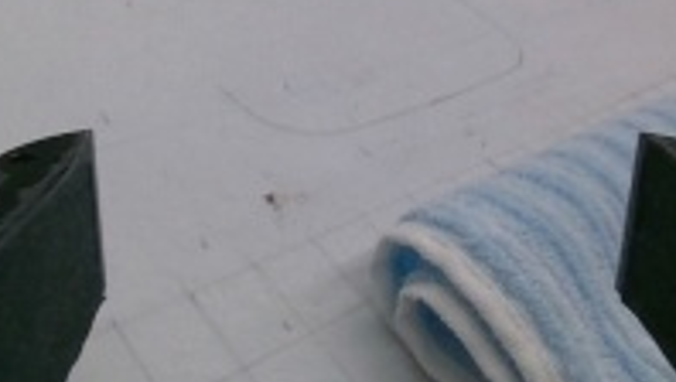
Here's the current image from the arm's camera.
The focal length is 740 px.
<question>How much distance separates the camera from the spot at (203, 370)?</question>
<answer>6.5 inches.</answer>
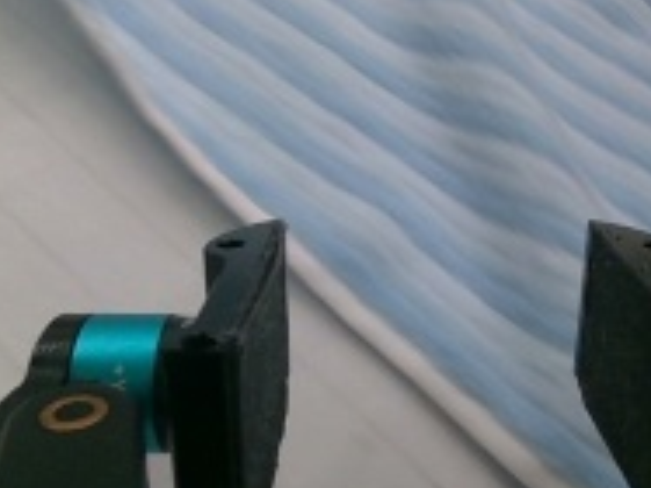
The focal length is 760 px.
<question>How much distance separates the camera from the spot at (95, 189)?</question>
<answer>6.8 inches.</answer>
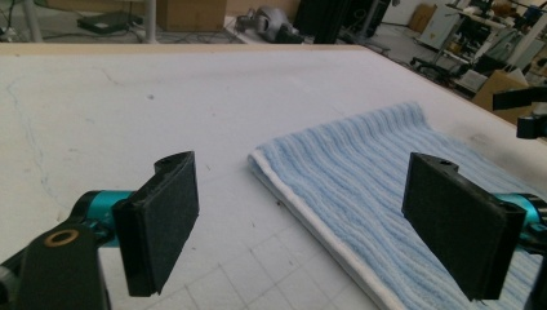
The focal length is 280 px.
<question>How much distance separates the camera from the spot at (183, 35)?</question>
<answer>83.8 inches.</answer>
